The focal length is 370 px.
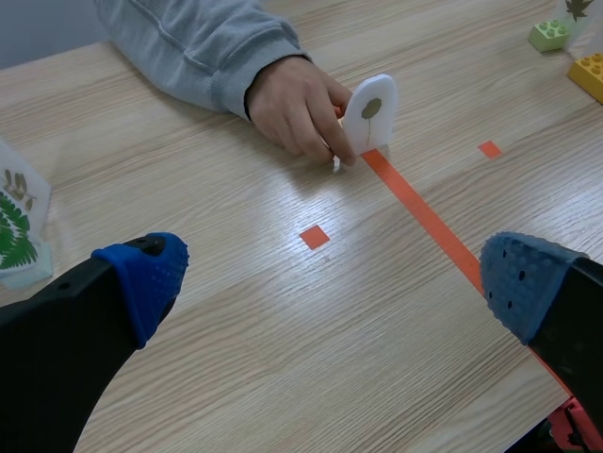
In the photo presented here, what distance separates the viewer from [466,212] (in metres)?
0.338

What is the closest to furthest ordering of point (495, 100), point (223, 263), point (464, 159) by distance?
point (223, 263) → point (464, 159) → point (495, 100)

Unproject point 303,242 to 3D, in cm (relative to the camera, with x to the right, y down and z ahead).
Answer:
(-0.1, 0.7, 32.3)

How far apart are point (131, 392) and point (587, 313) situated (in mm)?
281

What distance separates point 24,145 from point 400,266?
1.281 feet

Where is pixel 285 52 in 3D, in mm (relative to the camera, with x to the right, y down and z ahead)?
(-18, -166, 338)

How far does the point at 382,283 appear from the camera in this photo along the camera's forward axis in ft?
1.001

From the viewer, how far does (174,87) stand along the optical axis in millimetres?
380

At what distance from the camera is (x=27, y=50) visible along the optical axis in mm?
601

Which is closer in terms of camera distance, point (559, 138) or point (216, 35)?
point (216, 35)

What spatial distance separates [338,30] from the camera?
0.467 m

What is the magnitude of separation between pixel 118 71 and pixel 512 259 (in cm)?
47.6

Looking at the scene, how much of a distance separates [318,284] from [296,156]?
0.448 feet

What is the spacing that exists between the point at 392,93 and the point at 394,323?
0.193 m

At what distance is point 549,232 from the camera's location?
1.079 ft

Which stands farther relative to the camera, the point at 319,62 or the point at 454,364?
the point at 319,62

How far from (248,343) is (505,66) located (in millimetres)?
428

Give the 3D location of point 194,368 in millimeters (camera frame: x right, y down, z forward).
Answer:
(-81, 100, 273)

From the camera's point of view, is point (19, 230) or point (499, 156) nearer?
point (19, 230)

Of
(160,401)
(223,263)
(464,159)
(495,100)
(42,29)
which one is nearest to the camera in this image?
(160,401)

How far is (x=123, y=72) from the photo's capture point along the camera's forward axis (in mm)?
429

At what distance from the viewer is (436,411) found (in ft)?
0.851

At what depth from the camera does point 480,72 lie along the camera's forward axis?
0.432m
